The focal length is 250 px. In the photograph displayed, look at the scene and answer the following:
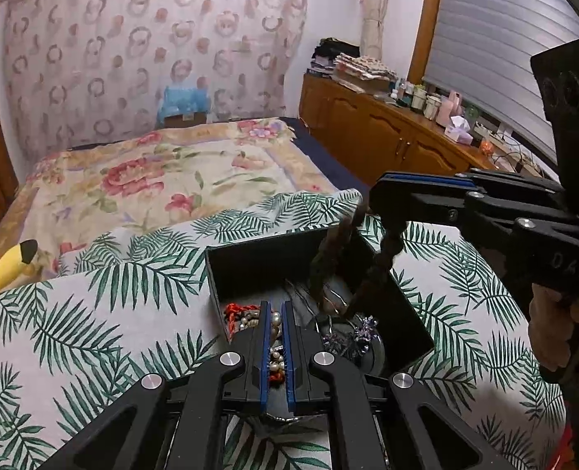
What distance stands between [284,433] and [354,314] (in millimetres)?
104

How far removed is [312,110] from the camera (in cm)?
190.3

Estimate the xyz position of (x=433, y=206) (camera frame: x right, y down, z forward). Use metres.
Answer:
(0.059, -0.012, 0.092)

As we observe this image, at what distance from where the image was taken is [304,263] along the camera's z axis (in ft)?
0.722

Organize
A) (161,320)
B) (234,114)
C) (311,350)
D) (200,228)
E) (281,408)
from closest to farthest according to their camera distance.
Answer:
(311,350), (281,408), (161,320), (200,228), (234,114)

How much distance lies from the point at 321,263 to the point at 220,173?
81.2 cm

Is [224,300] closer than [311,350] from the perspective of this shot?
No

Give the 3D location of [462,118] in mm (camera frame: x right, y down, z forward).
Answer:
(911, -615, 994)

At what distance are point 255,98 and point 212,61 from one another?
466 millimetres

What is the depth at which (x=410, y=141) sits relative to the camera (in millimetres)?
1202

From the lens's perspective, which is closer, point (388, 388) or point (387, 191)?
point (388, 388)

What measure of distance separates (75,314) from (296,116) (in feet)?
7.368

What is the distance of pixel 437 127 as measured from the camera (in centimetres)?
116.7

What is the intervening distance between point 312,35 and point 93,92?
1.722 metres

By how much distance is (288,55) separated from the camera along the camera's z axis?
164.2 centimetres

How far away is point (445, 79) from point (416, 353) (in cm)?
186.1

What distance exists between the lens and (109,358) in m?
0.146

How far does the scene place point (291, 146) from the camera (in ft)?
3.755

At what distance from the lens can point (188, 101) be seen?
153.3 cm

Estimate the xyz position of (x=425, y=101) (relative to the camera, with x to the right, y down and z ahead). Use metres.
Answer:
(0.898, -0.881, 1.316)

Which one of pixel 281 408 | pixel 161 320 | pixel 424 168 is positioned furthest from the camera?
pixel 424 168

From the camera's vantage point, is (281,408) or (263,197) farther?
(263,197)

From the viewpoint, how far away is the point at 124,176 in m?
0.802
